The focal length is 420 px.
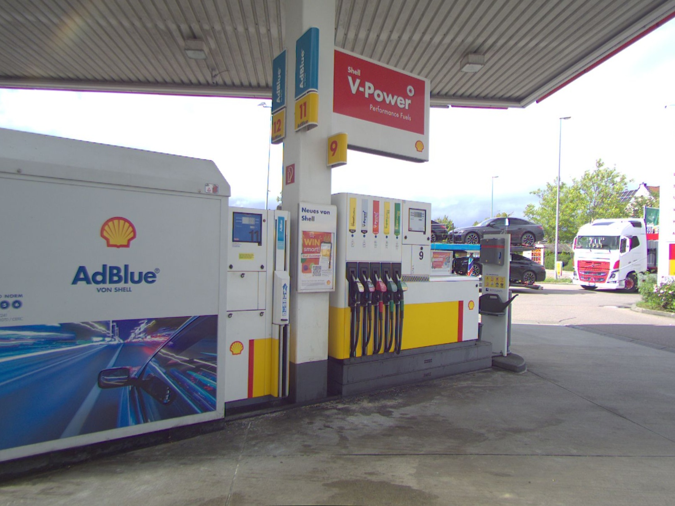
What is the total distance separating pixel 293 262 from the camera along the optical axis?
4.10 m

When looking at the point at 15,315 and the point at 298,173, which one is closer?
the point at 15,315

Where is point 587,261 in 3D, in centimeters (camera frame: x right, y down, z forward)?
(1377, 46, 2367)

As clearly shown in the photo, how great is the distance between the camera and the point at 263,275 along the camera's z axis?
393 centimetres

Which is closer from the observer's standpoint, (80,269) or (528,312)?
(80,269)

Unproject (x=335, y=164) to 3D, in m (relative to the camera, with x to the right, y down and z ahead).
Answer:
(-0.03, -0.90, 4.39)

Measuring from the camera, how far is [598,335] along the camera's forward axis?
9169 mm

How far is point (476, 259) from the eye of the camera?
249 inches

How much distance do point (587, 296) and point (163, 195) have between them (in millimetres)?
20336

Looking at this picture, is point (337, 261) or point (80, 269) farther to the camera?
point (337, 261)

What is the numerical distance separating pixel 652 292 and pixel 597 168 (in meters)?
52.8

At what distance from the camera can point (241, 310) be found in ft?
12.5

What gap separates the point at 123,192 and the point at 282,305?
1.84 m

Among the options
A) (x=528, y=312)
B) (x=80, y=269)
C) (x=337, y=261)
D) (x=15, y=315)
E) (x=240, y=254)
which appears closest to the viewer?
(x=15, y=315)

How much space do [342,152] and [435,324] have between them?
2.45 meters

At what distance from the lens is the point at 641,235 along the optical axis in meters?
23.5

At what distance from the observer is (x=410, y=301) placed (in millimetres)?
5060

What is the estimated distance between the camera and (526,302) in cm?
1559

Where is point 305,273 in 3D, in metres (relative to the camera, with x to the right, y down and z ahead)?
(-0.33, 0.20, 4.19)

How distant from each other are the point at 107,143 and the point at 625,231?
85.3 ft

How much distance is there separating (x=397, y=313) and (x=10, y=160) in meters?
3.79

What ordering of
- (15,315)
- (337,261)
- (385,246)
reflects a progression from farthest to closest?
(385,246), (337,261), (15,315)

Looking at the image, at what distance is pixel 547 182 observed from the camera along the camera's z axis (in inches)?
2837
